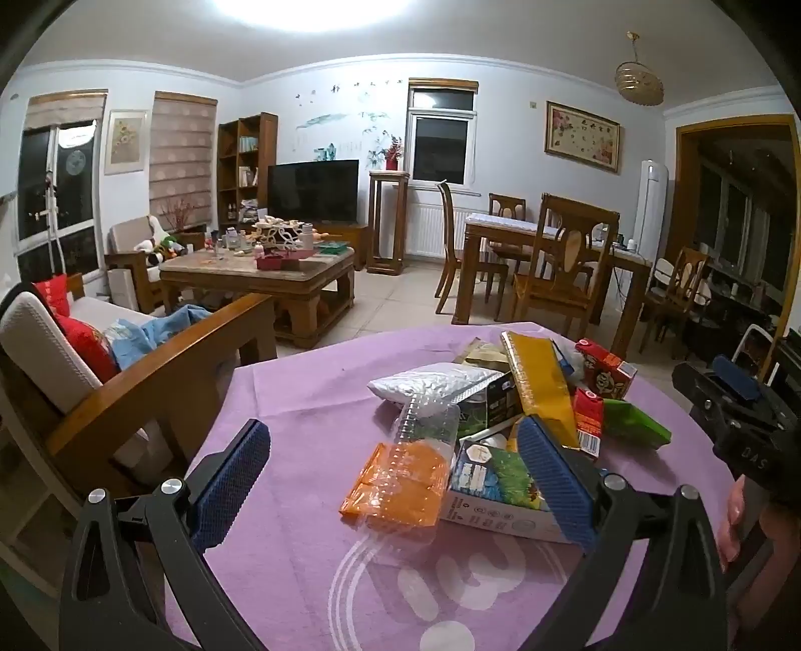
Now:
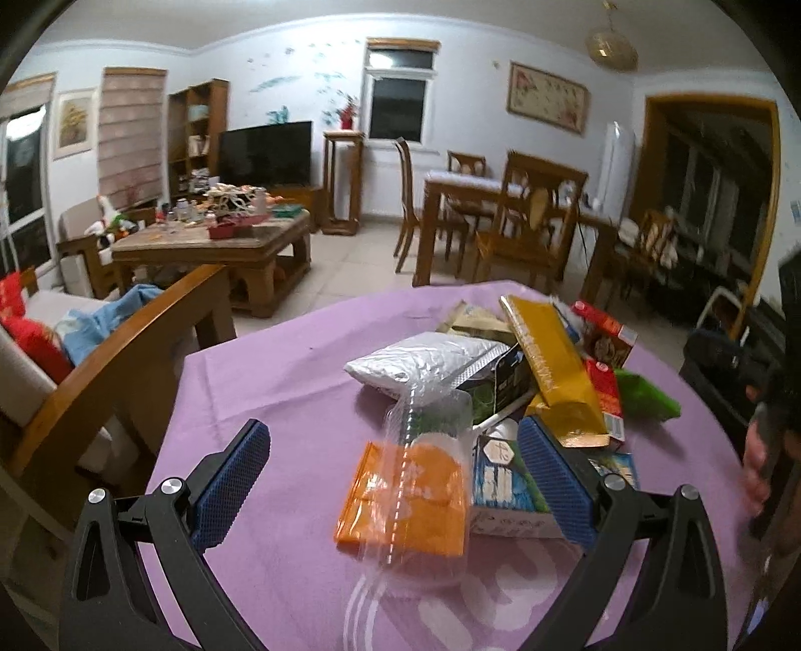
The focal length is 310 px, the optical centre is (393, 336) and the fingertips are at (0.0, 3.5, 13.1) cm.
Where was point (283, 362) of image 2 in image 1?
[317, 379]
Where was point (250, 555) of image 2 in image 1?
[271, 517]
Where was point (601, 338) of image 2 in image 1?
[602, 372]
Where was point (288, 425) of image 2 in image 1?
[316, 426]
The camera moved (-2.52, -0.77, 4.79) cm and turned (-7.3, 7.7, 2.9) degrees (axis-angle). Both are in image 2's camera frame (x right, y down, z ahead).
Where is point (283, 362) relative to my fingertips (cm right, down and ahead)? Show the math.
Match in image 1: (317, 379)
Lens distortion: too large to triangulate
Estimated depth ~ 25.5 cm
Right of the camera ~ -9.5 cm
Down from the camera ~ 2.2 cm
Offset = (right, down, depth) - fingertips = (-9.5, 2.2, 25.5) - (0.0, 3.5, 13.1) = (-9.5, -1.3, 12.4) cm
Between the fingers? no
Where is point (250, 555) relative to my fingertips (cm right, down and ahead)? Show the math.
Match in image 1: (271, 517)
Lens distortion: too large to triangulate
Estimated depth ~ 12.3 cm
Right of the camera ~ -7.7 cm
Down from the camera ~ 11.9 cm
Offset = (right, down, depth) - fingertips = (-7.7, 11.9, 12.3) - (0.0, 3.5, 13.1) = (-7.7, 8.4, -0.8) cm
Between the fingers? no
